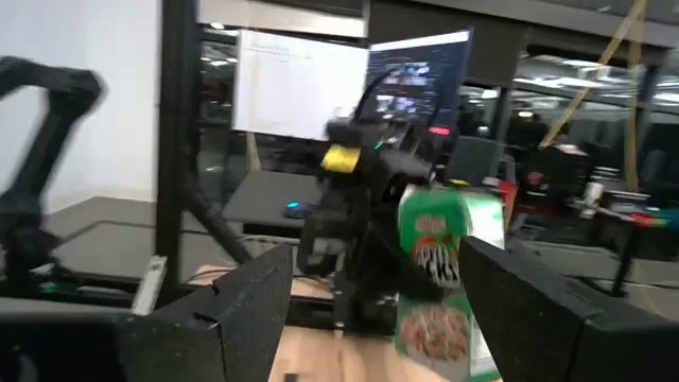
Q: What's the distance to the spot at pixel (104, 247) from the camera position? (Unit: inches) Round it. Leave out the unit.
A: 95
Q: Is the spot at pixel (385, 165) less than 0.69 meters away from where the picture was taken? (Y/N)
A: Y
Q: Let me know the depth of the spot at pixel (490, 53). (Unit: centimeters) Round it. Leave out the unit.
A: 342
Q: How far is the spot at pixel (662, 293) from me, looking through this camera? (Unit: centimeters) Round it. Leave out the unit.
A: 307
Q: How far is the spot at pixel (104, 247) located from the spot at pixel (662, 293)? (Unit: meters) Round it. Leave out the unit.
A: 4.67
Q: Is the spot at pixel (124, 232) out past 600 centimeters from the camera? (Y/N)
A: N
